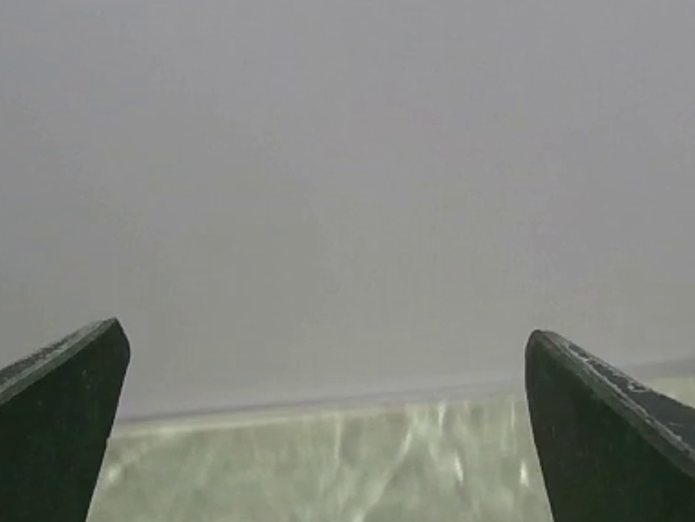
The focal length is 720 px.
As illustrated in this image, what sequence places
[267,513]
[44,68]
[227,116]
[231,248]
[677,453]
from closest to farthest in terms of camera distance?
[677,453] → [44,68] → [227,116] → [231,248] → [267,513]

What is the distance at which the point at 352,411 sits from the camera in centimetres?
69.8

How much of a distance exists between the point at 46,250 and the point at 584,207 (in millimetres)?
419

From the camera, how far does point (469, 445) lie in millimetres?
669

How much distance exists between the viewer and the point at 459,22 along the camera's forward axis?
454 millimetres

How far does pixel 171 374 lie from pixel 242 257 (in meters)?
0.157

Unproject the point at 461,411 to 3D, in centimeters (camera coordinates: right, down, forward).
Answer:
(11.2, 14.6, 69.9)

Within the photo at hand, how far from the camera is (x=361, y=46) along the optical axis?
0.456 metres

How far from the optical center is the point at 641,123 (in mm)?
526

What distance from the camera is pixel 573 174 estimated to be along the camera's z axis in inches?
21.76

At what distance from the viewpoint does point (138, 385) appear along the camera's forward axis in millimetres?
656

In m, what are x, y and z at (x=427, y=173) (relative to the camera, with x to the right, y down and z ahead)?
(0.059, -0.065, 0.533)

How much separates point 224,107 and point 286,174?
70 mm

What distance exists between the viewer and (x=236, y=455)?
2.161 ft

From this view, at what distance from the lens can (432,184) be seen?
54.1 centimetres

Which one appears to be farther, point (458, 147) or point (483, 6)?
point (458, 147)

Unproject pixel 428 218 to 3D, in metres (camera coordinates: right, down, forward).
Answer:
(0.064, -0.033, 0.564)

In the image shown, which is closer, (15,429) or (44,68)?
(15,429)

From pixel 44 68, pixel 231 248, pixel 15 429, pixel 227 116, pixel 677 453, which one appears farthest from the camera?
pixel 231 248

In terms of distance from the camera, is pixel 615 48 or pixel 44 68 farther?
pixel 615 48

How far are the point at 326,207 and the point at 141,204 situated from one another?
0.135m

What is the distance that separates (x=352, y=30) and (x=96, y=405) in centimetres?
36.1

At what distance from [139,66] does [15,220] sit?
0.511 ft
